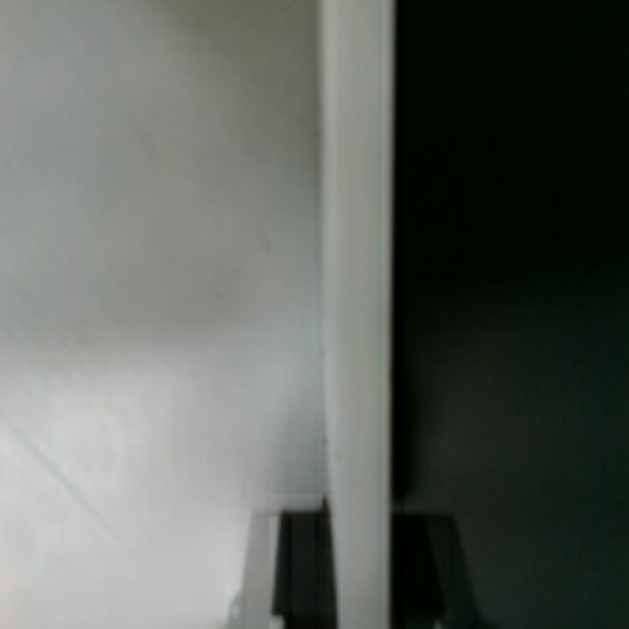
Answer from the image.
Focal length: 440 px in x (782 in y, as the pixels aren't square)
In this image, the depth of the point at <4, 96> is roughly 3.8 inches.
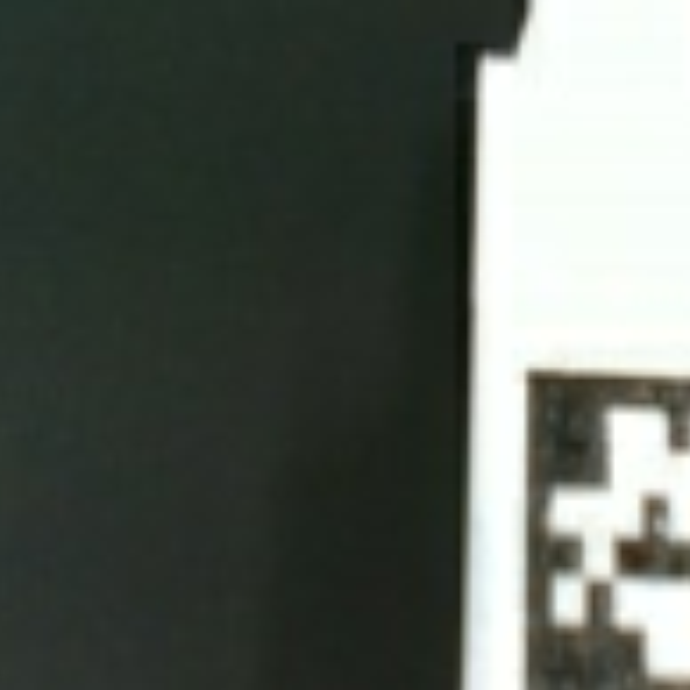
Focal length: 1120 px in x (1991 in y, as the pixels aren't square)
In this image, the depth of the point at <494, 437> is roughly 3.7 inches.
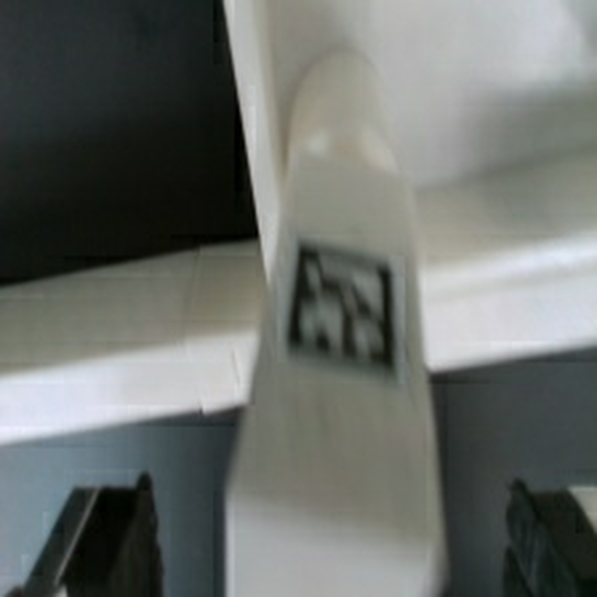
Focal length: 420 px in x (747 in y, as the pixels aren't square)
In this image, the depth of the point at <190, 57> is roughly 4.9 inches.
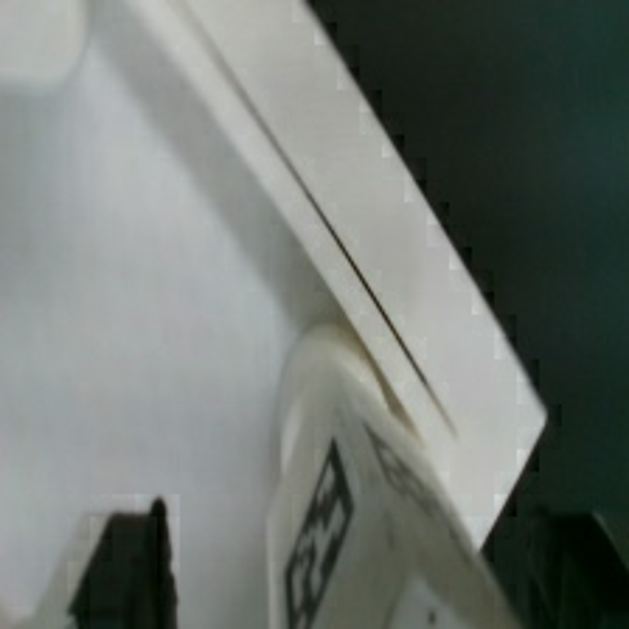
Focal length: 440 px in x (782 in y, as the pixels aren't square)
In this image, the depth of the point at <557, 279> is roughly 6.3 inches.
